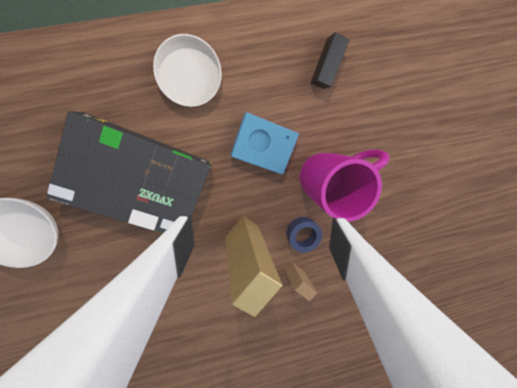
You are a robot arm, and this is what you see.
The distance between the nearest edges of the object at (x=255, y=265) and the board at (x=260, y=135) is 74 millimeters.
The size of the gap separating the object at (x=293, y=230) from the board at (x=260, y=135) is 76 millimeters.
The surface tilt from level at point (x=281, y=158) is 0 degrees.
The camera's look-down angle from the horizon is 71 degrees.
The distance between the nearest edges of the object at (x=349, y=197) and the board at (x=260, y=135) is 26 millimeters.
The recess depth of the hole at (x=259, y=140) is 5 millimeters.
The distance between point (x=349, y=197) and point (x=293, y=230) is 87 millimeters.
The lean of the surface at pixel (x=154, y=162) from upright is 90 degrees.
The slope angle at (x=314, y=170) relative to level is 88 degrees.
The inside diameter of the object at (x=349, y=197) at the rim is 62 millimeters.
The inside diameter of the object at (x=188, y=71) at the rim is 69 millimeters.
